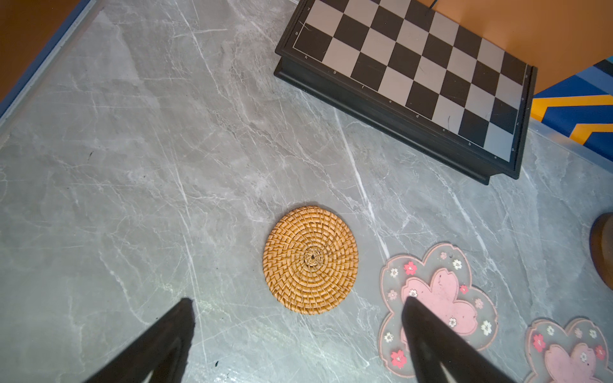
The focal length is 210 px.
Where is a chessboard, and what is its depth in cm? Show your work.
Position in the image: (388, 60)
Endpoints: (387, 132), (446, 17)
Size in the image = √((446 - 387)² + (132 - 17)²) = 129 px
True size ≈ 16.0 cm
Depth = focal length × true size / size in the image = 210 × 16.0 / 129 = 26.0 cm
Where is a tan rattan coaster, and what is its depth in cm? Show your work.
Position in the image: (309, 262)
Endpoints: (266, 242), (354, 279)
Size in the image = √((354 - 266)² + (279 - 242)²) = 95 px
True size ≈ 10.6 cm
Depth = focal length × true size / size in the image = 210 × 10.6 / 95 = 23.4 cm
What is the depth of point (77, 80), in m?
0.238
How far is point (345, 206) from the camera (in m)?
0.259
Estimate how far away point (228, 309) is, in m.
0.223
